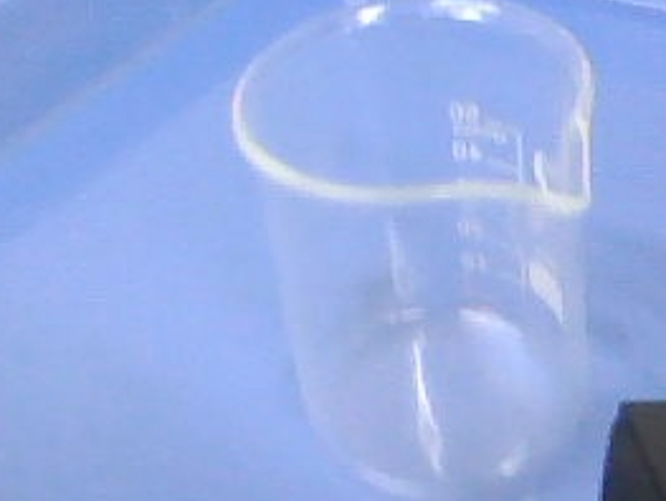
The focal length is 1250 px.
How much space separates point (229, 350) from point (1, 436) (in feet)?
0.133

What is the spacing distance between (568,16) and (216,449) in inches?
5.69

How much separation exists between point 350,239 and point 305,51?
0.036 m

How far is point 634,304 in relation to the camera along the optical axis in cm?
21.6

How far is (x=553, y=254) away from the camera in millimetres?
197

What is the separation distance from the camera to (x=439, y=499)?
19.0cm

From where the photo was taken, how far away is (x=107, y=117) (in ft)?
0.931

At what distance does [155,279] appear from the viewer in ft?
0.777

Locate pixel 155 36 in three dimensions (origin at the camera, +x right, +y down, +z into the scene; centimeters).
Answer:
(-4.4, -5.3, 30.5)

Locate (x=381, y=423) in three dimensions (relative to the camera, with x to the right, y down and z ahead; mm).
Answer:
(8, 27, 200)

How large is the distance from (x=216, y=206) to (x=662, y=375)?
94 millimetres

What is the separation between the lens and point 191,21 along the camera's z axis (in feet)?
1.020

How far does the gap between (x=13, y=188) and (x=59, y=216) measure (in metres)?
0.017

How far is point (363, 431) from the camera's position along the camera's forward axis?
19.9 centimetres

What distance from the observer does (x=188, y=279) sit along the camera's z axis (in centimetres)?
23.6

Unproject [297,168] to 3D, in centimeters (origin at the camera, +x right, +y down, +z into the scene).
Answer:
(-0.6, -1.4, 20.9)

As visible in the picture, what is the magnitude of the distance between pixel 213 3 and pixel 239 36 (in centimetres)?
1.6

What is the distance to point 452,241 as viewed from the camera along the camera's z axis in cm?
19.6
